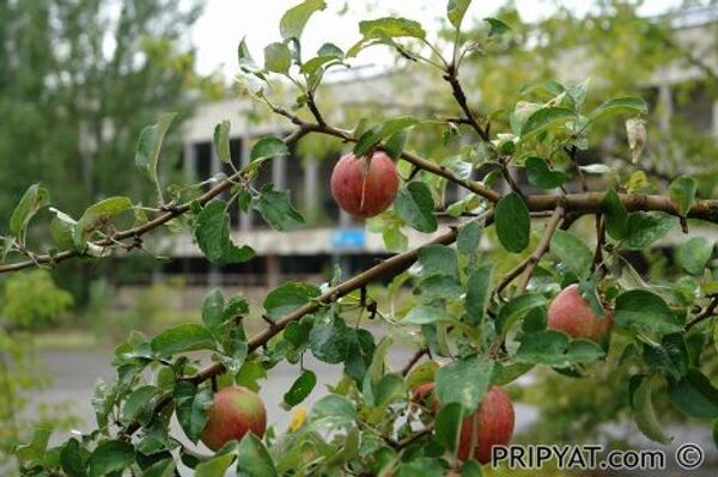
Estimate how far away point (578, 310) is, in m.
0.80
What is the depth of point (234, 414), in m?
0.86
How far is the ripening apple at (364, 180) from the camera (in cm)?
86.9
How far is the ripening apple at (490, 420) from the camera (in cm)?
70.3
